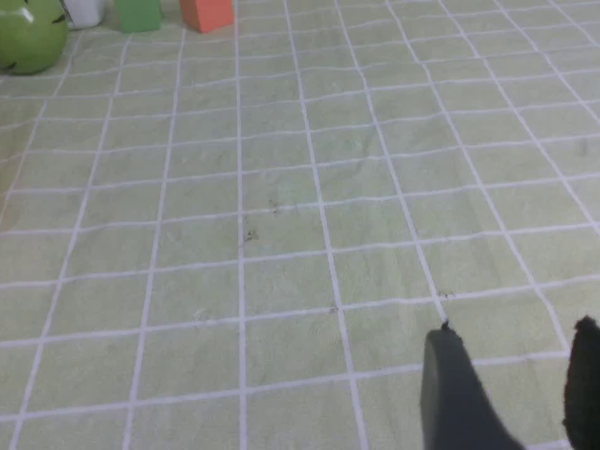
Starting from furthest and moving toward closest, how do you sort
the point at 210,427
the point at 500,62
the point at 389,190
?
1. the point at 500,62
2. the point at 389,190
3. the point at 210,427

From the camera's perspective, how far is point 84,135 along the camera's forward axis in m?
0.411

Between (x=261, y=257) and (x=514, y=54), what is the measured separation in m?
0.291

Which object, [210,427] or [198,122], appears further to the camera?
[198,122]

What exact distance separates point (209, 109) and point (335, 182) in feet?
0.431

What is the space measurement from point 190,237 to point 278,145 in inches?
3.92

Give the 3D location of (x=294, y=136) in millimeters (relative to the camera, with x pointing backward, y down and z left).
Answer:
(-394, -61, 4)

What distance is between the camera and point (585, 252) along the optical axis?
304 mm

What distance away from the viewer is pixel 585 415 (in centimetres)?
11.4

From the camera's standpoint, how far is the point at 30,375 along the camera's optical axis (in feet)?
0.860

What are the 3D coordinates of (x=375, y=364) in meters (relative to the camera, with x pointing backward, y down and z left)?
(-0.260, 0.064, -0.034)

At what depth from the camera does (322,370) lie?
25.9cm

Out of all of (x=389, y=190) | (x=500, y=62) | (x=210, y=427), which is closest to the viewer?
(x=210, y=427)

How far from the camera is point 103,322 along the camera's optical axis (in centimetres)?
28.4

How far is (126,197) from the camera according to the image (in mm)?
356

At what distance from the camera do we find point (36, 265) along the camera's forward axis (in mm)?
315

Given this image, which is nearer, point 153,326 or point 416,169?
point 153,326

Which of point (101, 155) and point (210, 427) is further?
point (101, 155)

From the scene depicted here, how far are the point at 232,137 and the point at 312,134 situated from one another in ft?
0.186

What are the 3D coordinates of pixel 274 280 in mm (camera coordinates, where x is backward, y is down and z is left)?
(-300, 30, 13)

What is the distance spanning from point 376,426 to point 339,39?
36.6 cm

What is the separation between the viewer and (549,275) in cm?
29.4

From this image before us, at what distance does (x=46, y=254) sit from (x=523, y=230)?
26.9cm
